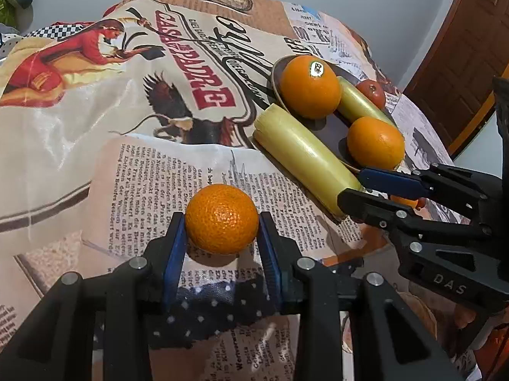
(1) Would the small mandarin at x=222, y=218 go between two walls 1.8 cm apart?
Solution: No
(2) Quick one: depth of the printed tablecloth at x=70, y=127? No need to be exact.
Solution: Around 16 cm
